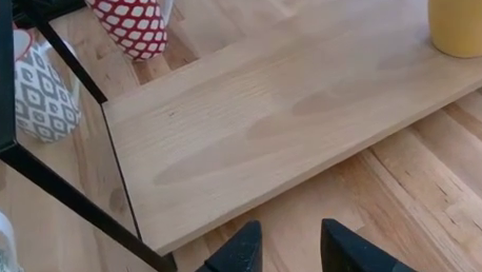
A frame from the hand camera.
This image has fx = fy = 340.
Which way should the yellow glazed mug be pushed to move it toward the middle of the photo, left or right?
Left
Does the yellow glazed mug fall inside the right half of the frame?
Yes
